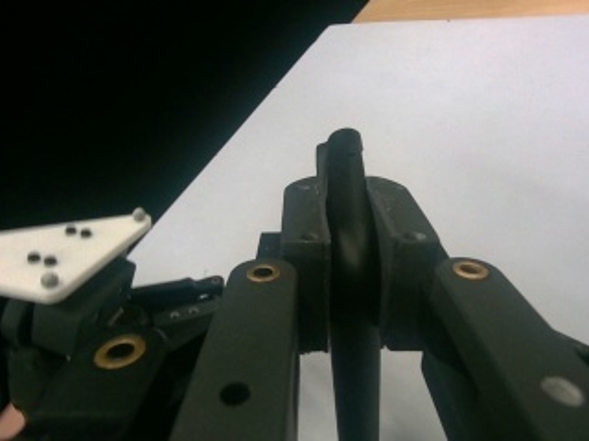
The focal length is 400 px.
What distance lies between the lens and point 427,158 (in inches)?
12.90

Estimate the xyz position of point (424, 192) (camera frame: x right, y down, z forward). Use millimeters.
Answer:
(103, -23, 311)

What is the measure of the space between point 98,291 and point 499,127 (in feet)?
0.966

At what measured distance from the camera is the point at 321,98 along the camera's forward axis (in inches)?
18.60

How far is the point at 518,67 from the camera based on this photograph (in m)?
0.327

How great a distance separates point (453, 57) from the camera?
37.9 cm

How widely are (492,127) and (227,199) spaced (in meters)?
0.283

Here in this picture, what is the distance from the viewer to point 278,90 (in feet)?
1.782

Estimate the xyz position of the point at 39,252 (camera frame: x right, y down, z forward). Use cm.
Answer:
(-10.5, 1.3, 16.9)

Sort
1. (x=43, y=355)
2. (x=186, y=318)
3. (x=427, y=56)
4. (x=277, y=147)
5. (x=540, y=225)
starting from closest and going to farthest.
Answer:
(x=43, y=355), (x=186, y=318), (x=540, y=225), (x=427, y=56), (x=277, y=147)

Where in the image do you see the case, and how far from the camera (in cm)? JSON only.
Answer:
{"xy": [348, 267], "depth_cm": 8.9}

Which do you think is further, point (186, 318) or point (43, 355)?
point (186, 318)

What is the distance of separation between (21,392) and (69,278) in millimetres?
59

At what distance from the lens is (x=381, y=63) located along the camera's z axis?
0.443 m

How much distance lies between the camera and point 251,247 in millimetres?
391

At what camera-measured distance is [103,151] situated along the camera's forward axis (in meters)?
0.801

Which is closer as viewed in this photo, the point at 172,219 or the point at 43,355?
the point at 43,355

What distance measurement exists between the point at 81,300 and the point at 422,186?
0.247 metres
